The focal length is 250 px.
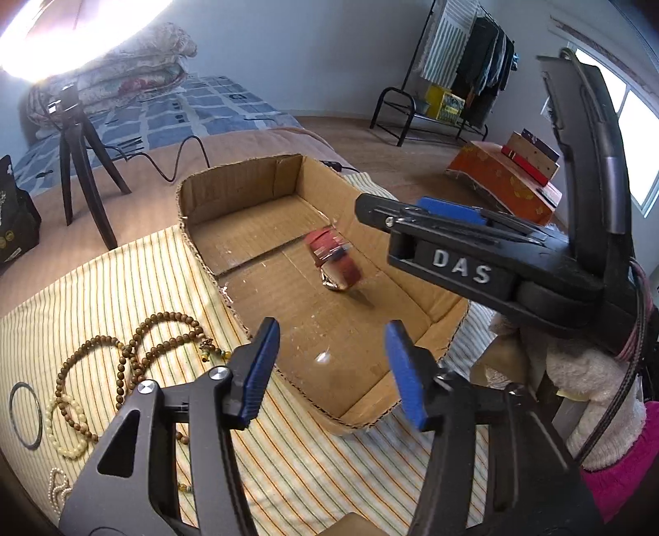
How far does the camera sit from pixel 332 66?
139.9cm

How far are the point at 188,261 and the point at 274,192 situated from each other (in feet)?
0.460

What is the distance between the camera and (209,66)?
1004 mm

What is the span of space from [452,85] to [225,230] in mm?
2431

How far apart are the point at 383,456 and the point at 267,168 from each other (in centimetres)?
31.4

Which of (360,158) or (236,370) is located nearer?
(236,370)

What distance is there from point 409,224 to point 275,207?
0.786 feet

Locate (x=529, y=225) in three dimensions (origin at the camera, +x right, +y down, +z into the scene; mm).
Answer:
(122, -21, 120)

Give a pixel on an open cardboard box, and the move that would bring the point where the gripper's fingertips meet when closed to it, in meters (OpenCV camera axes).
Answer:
(231, 198), offset (-0.113, -0.106, 0.139)

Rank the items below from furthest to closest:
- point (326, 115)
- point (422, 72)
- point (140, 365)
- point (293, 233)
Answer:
point (326, 115), point (422, 72), point (293, 233), point (140, 365)

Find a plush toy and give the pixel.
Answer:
(584, 396)

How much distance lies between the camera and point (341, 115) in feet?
5.873

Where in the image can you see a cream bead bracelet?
(66, 429)

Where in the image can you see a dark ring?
(26,414)

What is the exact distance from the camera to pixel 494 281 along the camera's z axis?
0.068m

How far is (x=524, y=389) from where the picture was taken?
0.199 ft

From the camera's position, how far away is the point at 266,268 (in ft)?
0.790

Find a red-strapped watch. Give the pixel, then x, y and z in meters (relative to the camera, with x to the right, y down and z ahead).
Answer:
(336,262), at (0.005, 0.001, 0.202)

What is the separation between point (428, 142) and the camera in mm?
1949

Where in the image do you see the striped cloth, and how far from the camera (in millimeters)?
[309,473], 133 millimeters

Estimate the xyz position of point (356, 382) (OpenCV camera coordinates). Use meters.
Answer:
(0.020, 0.097, 0.186)

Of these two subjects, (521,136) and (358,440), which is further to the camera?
(521,136)

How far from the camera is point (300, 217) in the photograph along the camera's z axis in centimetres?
30.1
